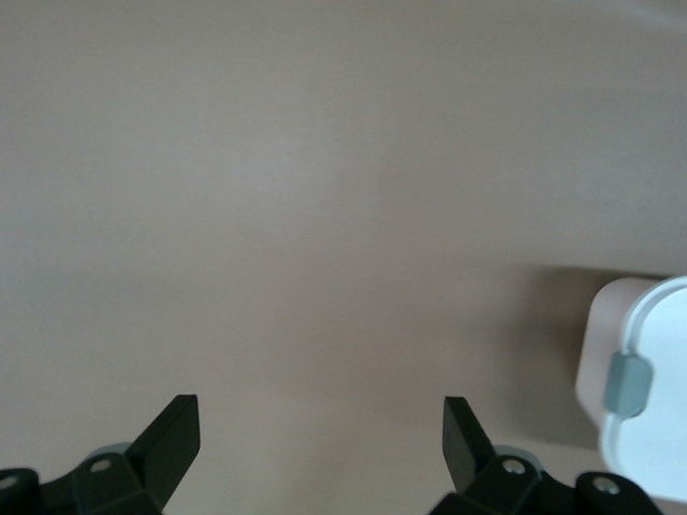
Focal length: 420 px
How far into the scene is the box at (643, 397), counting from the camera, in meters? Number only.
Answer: 0.417
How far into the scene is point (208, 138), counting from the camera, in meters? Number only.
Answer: 0.593
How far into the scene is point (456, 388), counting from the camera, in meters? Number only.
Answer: 0.598
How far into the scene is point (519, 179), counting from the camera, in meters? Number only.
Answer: 0.552
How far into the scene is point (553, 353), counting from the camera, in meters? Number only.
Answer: 0.576
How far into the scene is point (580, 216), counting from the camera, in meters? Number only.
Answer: 0.549
